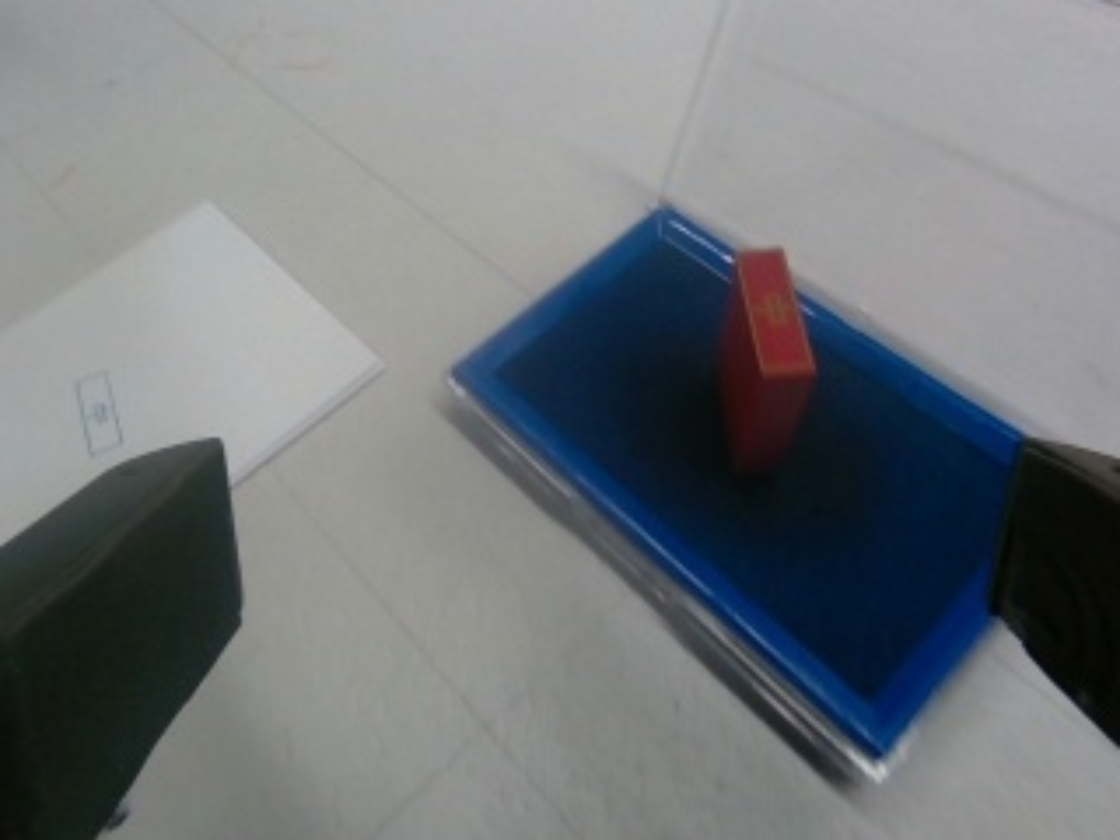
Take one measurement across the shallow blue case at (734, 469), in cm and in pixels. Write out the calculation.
Real size: about 13.1 cm
Opposite edges: (517, 320), (979, 636)
Apparent size = sqrt((979 - 517)^2 + (636 - 320)^2) = 560 px
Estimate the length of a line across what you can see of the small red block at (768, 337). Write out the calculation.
Real size: about 4.9 cm
Opposite edges: (768, 250), (768, 470)
Apparent size = 470 - 250 = 220 px
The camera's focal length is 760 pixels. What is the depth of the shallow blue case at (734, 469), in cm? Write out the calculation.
Depth = focal length * real size / apparent size = 760 * 13.1 / 560 = 17.8 cm
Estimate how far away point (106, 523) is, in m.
0.07
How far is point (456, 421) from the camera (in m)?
0.21
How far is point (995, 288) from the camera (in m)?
0.22
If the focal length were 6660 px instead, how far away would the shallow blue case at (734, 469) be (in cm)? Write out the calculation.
Depth = focal length * real size / apparent size = 6660 * 13.1 / 560 = 155.8 cm
